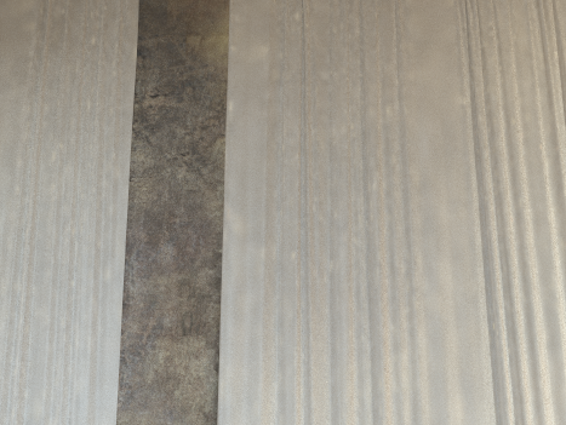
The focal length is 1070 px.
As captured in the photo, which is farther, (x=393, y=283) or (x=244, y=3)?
(x=244, y=3)

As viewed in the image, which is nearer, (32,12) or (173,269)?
(173,269)

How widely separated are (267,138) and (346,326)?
213cm

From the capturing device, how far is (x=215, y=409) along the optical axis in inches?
381

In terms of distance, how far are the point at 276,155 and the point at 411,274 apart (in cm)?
183

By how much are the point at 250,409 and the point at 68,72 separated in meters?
4.01

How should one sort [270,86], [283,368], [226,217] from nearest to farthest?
[283,368] < [226,217] < [270,86]

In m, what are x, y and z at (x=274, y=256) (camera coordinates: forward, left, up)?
(10.29, 0.08, -0.43)

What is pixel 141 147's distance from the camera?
1084 centimetres

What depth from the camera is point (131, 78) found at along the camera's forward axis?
1102 centimetres

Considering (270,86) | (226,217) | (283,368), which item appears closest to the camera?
(283,368)

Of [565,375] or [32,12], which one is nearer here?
[565,375]

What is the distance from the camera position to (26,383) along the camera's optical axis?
955 cm

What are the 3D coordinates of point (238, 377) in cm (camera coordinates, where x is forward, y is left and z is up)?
(966, 41, -151)

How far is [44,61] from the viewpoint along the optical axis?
11.0 meters

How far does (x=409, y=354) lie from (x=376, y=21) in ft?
12.2

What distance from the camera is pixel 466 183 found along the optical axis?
35.1 feet

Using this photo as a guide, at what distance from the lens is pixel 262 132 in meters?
10.8

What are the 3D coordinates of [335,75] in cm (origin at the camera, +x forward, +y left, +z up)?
(1116, -54, 142)

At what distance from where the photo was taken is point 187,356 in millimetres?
9884

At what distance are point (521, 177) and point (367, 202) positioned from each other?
1.60 m

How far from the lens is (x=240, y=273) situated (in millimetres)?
10123

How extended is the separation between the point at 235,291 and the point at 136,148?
1913mm
